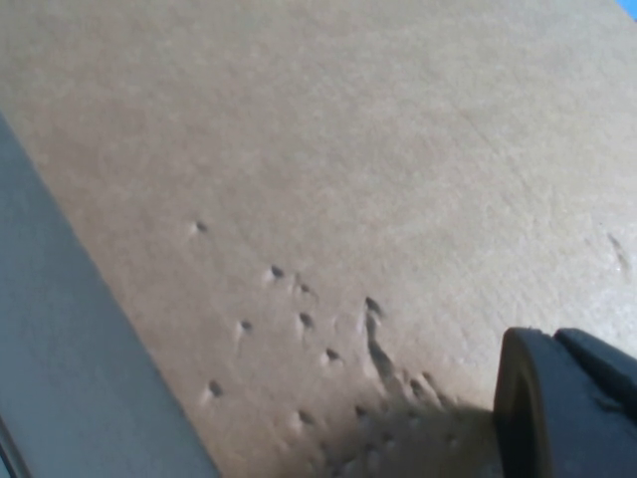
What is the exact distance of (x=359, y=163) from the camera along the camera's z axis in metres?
0.143

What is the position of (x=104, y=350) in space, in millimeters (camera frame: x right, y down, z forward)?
(-34, 17, 99)

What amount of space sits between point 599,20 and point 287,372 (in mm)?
225

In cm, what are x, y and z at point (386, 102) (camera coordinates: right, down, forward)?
(2.0, -3.9, 16.0)

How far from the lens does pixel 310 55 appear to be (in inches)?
6.21

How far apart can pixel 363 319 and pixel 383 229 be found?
0.98 inches

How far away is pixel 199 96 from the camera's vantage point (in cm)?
13.3

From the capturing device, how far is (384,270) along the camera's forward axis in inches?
5.01

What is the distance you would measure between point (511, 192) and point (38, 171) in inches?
4.53

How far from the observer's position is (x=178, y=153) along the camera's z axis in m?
0.122

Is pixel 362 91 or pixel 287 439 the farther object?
pixel 362 91

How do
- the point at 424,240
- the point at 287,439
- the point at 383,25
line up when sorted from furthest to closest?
1. the point at 383,25
2. the point at 424,240
3. the point at 287,439

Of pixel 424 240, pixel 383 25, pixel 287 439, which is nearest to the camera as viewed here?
pixel 287 439

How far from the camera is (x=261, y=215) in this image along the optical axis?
121mm

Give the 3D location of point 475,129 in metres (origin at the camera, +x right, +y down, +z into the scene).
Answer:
(0.046, -0.033, 0.171)

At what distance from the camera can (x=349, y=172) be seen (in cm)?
14.0

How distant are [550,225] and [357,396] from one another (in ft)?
0.272

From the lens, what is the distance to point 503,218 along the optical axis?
15.4 centimetres

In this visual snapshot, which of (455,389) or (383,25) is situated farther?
(383,25)

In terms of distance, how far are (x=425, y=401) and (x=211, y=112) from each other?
75 mm

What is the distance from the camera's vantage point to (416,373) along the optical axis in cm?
11.6

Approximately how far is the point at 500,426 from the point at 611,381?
0.090 ft

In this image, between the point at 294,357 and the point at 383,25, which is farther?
the point at 383,25
